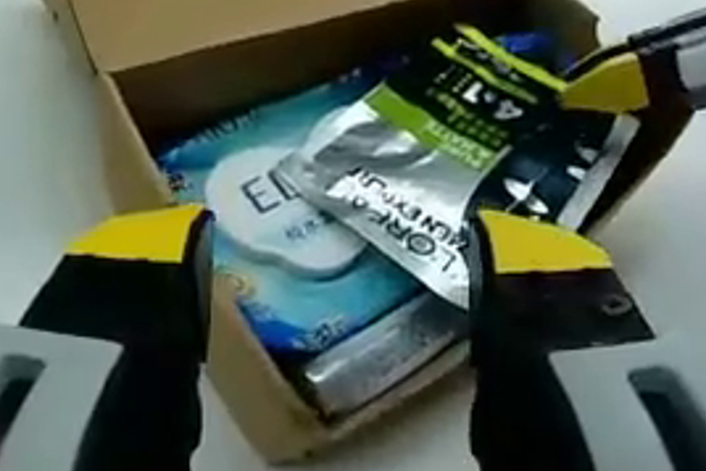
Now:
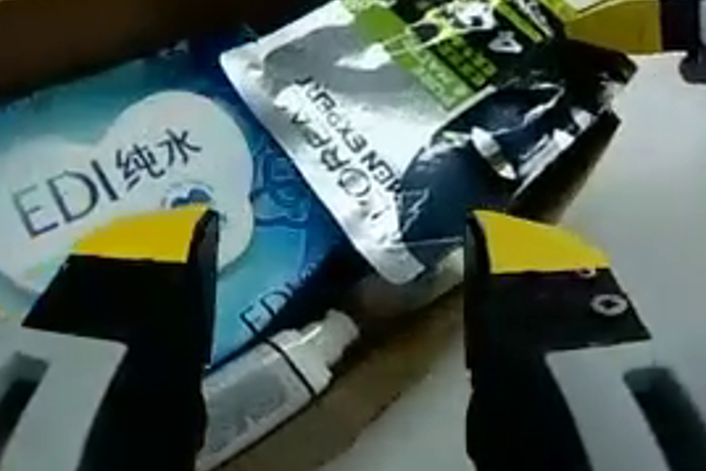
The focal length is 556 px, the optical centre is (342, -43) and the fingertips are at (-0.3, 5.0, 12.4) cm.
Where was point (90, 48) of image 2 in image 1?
[291, 76]
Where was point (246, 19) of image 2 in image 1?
[402, 51]
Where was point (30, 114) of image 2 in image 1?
[251, 127]
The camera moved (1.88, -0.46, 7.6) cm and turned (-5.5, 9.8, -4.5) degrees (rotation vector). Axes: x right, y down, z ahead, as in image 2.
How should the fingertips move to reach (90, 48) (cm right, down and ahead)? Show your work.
Same point in image 1: (291, 76)
Lens distortion: too large to triangulate
Depth ≈ 18.9 cm
Right of the camera ≈ -9.3 cm
Down from the camera ≈ 3.4 cm
Offset = (right, down, depth) − fingertips = (-9.3, 3.4, 18.9) − (-0.3, 5.0, 12.4) = (-9.0, -1.6, 6.5) cm
Between the fingers? no
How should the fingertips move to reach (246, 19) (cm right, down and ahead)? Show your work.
Same point in image 1: (402, 51)
Lens distortion: small
Corrected for the turn = (402, 51) rotated by (5.5, -9.8, 4.5) degrees = (301, -3)
Shift in x = 301 − 246 = 55 px
Pixels from centre = 301 − 342 = -41 px
Depth = (focal length × move right − pixels from centre × move ahead) / shift = (556 × 1.88 − (-41) × 7.6) / 55 = (1045.28 − (-311.6)) / 55 = 1356.88 / 55 = 24.7 cm
Right of the camera = (x − centre x) × depth / focal length = (246 − 342) × 24.7 / 556 = -4.3 cm
Down from the camera = (y − centre y) × depth / focal length = (19 − (-43)) × 24.7 / 556 = 2.8 cm
Offset = (right, down, depth) − fingertips = (-4.3, 2.8, 24.7) − (-0.3, 5.0, 12.4) = (-4.0, -2.2, 12.3) cm
Between the fingers? no
